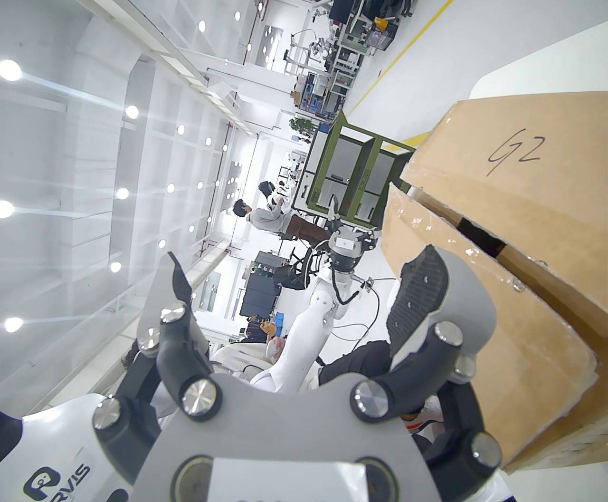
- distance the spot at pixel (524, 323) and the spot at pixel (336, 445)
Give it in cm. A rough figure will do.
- 17 centimetres
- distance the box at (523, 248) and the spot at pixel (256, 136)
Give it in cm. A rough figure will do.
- 617 centimetres
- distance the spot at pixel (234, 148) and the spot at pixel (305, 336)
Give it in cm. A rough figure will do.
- 599 centimetres
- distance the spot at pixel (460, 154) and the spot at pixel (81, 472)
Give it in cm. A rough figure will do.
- 55 centimetres
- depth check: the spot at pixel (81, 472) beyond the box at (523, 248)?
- Yes
